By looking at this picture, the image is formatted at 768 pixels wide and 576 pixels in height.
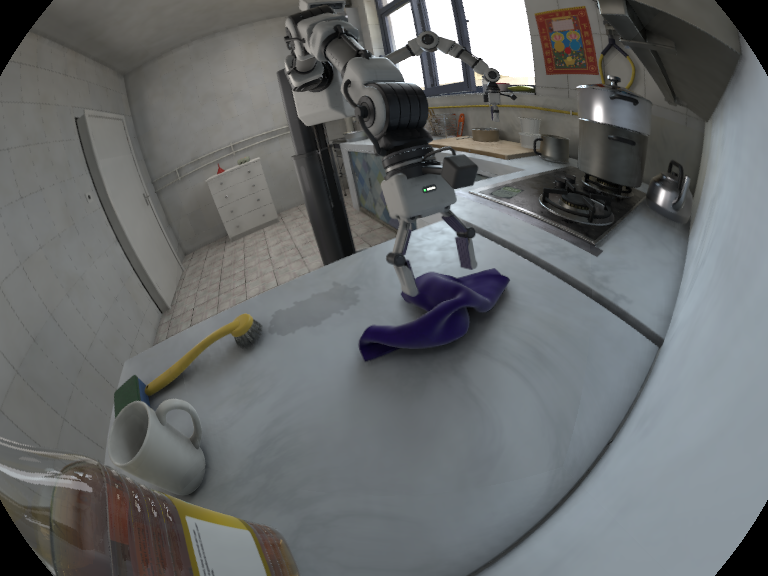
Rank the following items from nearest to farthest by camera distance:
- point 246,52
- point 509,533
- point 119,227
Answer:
1. point 509,533
2. point 119,227
3. point 246,52

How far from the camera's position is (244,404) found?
27.7cm

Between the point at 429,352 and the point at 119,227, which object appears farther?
the point at 119,227

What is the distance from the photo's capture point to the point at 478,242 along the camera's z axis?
0.49m

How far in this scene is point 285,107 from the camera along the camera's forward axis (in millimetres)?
842

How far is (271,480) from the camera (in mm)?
199

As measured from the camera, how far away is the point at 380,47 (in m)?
2.03

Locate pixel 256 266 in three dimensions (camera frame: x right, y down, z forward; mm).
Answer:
(-1181, -199, 2249)

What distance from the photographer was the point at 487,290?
34.0cm

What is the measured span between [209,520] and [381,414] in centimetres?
19.3

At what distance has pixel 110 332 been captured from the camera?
1069mm

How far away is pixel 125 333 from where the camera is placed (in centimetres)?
124.1

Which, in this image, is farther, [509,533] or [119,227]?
[119,227]

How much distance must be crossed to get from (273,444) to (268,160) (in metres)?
3.61

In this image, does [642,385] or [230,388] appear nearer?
[642,385]

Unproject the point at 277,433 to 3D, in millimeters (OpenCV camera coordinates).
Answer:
(-117, 160, 244)

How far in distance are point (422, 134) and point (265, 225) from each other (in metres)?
3.23

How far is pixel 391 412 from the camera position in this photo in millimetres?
253

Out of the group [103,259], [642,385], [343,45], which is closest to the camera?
[642,385]

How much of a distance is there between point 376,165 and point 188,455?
221.6 centimetres

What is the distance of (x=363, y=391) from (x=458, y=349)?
4.81 inches

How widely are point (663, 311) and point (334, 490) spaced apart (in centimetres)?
52.0

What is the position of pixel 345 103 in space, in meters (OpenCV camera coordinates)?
(-0.137, -0.658, 0.777)
